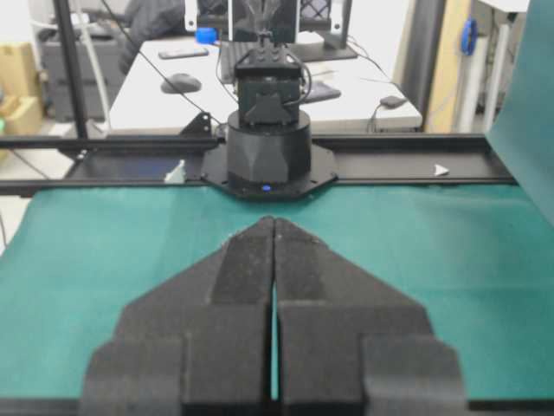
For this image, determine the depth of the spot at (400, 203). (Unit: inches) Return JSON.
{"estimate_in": 31.0}
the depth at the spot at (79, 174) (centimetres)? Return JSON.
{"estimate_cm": 86.0}
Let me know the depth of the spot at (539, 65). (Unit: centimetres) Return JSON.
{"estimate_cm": 72.5}
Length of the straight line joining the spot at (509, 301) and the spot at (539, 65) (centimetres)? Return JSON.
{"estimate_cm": 32.3}
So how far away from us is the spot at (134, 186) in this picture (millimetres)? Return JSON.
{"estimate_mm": 819}
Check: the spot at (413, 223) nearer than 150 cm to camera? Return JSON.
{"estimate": true}
